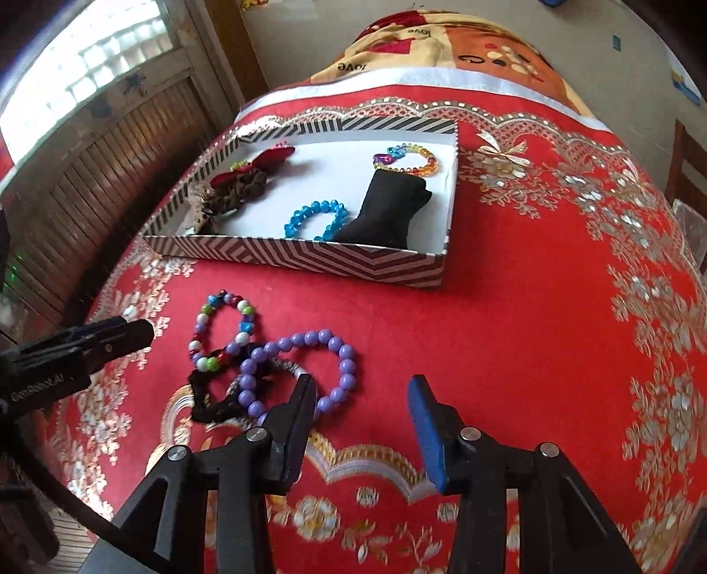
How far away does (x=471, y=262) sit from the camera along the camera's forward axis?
18.4 cm

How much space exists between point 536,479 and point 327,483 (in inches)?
4.34

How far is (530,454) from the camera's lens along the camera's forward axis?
0.07m

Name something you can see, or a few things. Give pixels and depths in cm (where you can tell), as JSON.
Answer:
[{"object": "red cloth", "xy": [508, 309], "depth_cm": 16.1}, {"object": "multicolour bead bracelet", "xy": [221, 329]}, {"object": "purple bead bracelet", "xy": [305, 371]}, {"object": "black scrunchie", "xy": [212, 398]}, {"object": "black pouch", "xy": [385, 212], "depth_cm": 18.0}, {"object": "striped box", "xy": [309, 261], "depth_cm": 18.9}]

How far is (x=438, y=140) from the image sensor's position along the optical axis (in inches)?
10.67

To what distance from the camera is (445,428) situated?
8.0 cm

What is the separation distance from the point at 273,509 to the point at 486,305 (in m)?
0.18

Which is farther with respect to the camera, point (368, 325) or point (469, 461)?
point (368, 325)

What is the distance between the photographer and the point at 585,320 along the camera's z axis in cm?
14.3

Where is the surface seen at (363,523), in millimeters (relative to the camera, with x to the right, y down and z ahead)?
(4, 113, 114)

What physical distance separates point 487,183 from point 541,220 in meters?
0.07

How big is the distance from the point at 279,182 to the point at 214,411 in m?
0.26

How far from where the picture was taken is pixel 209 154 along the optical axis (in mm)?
405

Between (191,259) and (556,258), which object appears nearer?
(556,258)

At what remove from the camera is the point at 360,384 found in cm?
15.5

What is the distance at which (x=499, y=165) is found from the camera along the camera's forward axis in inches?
9.60

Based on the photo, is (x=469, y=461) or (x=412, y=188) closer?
(x=469, y=461)

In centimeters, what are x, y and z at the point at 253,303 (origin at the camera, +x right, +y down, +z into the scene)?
(-7.9, -0.7, 20.1)
